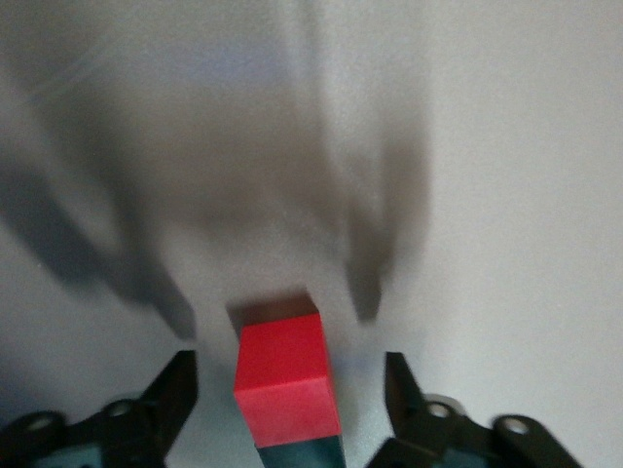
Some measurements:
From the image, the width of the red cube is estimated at 3 centimeters.
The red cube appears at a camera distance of 13 centimeters.
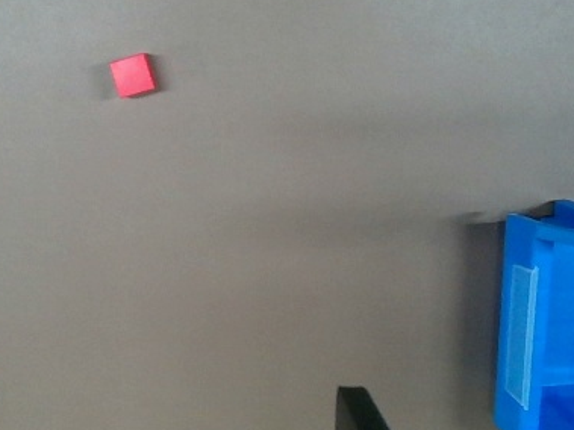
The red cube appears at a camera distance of 56 centimeters.
